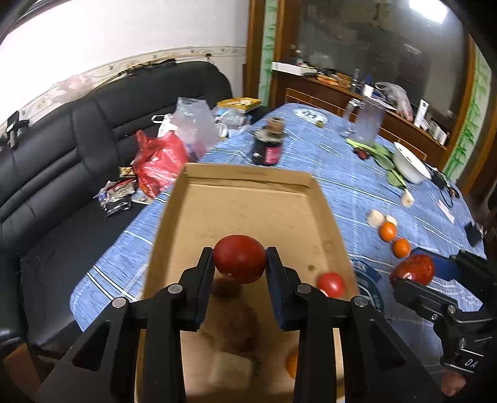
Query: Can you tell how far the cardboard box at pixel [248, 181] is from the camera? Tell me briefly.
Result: I'd estimate 294 mm.
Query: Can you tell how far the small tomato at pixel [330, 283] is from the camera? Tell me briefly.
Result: I'd estimate 174 mm.
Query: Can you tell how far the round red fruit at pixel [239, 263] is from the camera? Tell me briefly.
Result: I'd estimate 101 mm.
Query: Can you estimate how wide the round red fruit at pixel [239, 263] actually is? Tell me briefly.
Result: Somewhere near 33 mm.
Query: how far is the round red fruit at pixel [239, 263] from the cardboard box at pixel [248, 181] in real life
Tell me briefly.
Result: Just about 204 mm.
